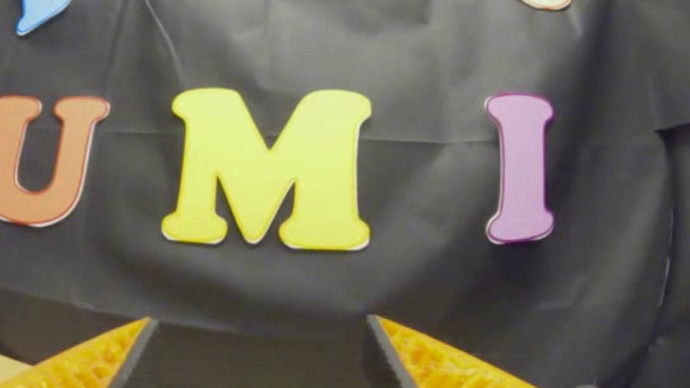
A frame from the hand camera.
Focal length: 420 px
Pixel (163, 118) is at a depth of 65.6 centimetres.
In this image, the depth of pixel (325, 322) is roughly 64.1 centimetres.
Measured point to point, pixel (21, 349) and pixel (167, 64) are 71.4 centimetres apart.
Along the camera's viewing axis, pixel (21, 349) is 56.4 centimetres out.
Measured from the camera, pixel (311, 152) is 66.1 centimetres away.
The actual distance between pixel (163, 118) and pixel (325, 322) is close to 48.6 centimetres.
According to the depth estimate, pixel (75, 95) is 63.0 centimetres from the camera.
